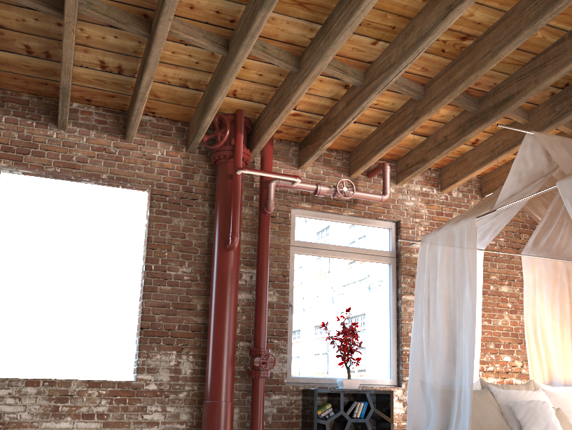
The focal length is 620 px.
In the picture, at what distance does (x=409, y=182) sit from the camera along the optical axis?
6.97 m

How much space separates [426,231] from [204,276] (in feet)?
8.52

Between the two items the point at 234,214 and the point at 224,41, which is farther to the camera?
the point at 234,214

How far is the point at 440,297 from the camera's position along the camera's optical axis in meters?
4.76

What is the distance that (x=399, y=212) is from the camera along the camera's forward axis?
6.82 m

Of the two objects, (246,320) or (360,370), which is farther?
(360,370)

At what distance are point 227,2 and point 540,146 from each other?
248cm

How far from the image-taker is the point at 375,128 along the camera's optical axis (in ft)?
20.5

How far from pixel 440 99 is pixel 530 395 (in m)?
2.59

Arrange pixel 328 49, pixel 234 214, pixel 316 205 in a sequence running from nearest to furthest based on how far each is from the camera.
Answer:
1. pixel 328 49
2. pixel 234 214
3. pixel 316 205

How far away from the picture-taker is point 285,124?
6187mm

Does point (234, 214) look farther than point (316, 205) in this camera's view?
No

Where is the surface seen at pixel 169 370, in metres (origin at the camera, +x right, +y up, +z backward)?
(-1.05, -1.40, -5.51)

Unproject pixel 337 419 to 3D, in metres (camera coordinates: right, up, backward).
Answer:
(0.51, -2.00, -5.89)

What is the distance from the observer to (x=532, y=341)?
215 inches

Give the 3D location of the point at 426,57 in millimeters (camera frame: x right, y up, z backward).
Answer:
(1131, 1266, -5075)

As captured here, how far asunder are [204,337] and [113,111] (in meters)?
2.29

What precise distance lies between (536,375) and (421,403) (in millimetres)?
1315

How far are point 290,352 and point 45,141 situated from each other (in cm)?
300

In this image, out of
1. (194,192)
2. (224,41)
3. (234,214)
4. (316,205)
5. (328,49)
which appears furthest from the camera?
(316,205)

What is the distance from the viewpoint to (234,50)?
4685mm

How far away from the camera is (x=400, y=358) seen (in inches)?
252

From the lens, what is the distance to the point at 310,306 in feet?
20.5
